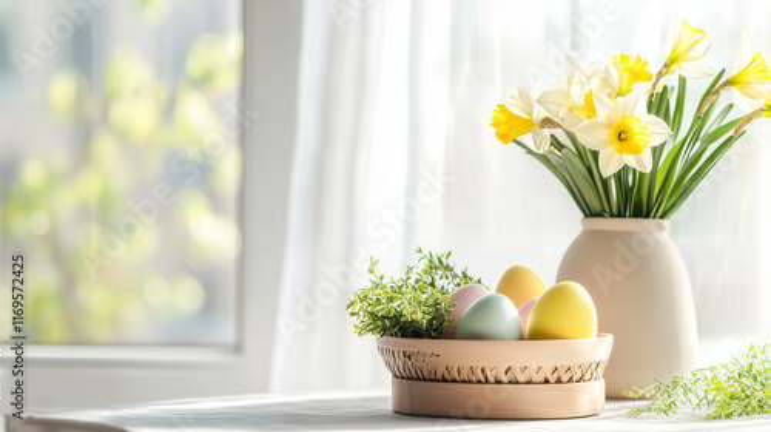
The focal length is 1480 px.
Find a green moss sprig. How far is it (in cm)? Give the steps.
Location: (409, 298)
Edge pixels: (353, 321), (477, 278)
Size in the image = √((477 − 353)² + (321 − 278)²) = 131 px
Real size ≈ 9.0 cm
Depth = focal length × real size ÷ size in the image = 1480 × 9.0 ÷ 131 = 101.7 cm
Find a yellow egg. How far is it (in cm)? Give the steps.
Location: (563, 313)
Edge pixels: (528, 324), (592, 306)
Size in the image = √((592 − 528)² + (324 − 306)²) = 66 px
Real size ≈ 4.6 cm
Depth = focal length × real size ÷ size in the image = 1480 × 4.6 ÷ 66 = 103.2 cm
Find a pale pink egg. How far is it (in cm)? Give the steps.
Location: (463, 304)
Edge pixels: (441, 338), (477, 284)
Size in the image = √((477 − 441)² + (338 − 284)²) = 65 px
Real size ≈ 4.5 cm
Depth = focal length × real size ÷ size in the image = 1480 × 4.5 ÷ 65 = 102.5 cm
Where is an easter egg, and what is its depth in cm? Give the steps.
Location: (491, 320)
Edge pixels: (458, 324), (518, 317)
Size in the image = √((518 − 458)² + (324 − 317)²) = 60 px
Real size ≈ 4.1 cm
Depth = focal length × real size ÷ size in the image = 1480 × 4.1 ÷ 60 = 101.1 cm
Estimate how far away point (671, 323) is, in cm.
111.0
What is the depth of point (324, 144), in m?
1.441
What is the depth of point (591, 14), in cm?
140.4
